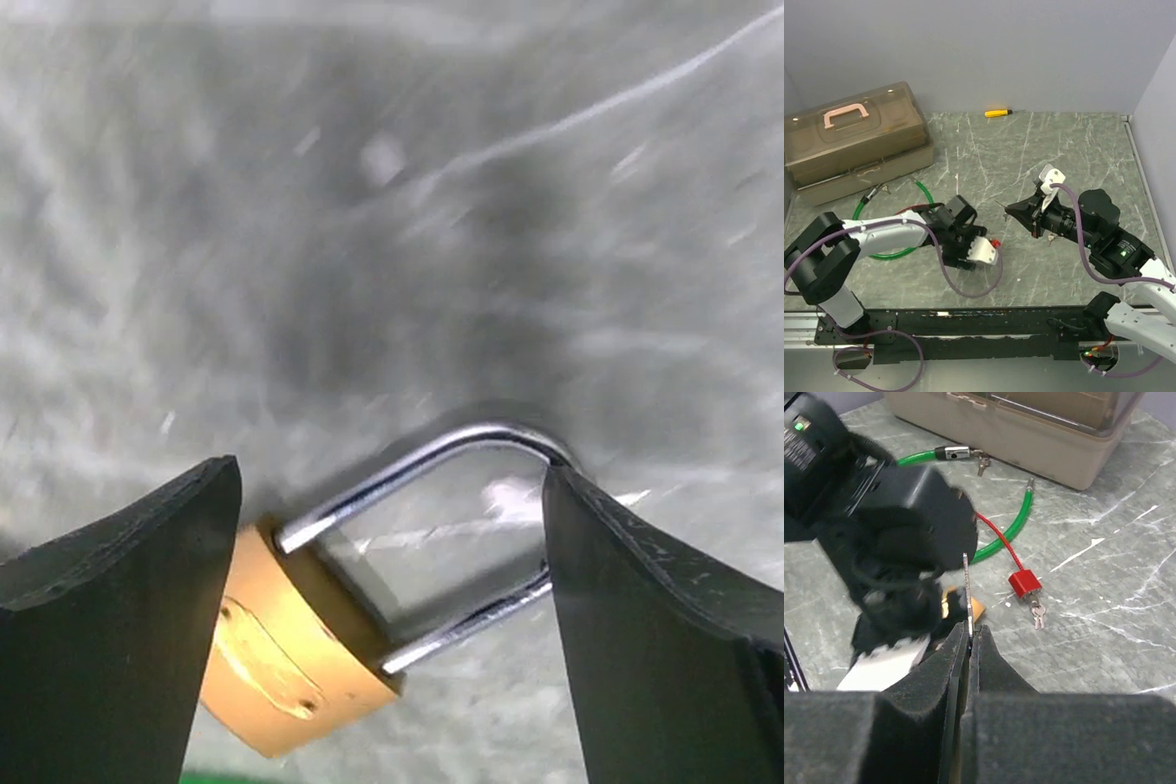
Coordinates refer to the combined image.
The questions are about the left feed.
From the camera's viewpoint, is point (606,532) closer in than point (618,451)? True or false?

True.

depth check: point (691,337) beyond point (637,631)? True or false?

True.

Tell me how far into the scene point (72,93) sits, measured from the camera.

14.9 centimetres from the camera.

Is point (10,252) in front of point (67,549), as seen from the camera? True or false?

False.

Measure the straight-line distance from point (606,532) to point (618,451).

My estimate is 5.3 centimetres.

